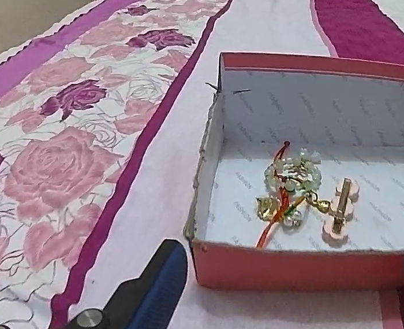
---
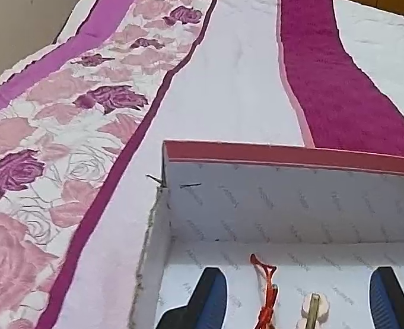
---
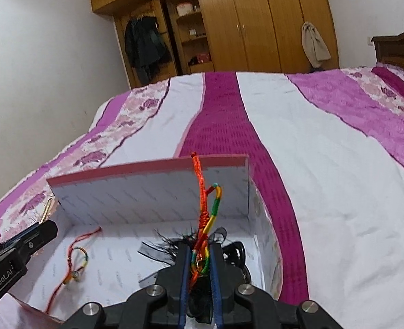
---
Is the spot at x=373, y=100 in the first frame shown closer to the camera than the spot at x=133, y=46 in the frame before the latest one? yes
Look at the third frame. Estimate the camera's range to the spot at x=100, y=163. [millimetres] 491
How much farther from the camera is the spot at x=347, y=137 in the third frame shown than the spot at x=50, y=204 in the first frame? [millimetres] 106
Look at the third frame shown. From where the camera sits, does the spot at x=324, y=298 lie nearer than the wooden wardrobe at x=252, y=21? yes
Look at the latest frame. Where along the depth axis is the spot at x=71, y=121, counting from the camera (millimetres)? 1868
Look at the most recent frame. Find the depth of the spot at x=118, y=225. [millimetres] 262
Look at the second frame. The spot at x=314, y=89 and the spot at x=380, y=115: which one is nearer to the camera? spot at x=380, y=115
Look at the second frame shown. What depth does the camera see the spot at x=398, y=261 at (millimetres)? 256
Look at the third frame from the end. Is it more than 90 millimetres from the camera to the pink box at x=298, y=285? yes
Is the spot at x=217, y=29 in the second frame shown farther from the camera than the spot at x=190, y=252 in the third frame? yes
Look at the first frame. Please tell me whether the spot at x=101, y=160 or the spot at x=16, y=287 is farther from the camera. spot at x=101, y=160
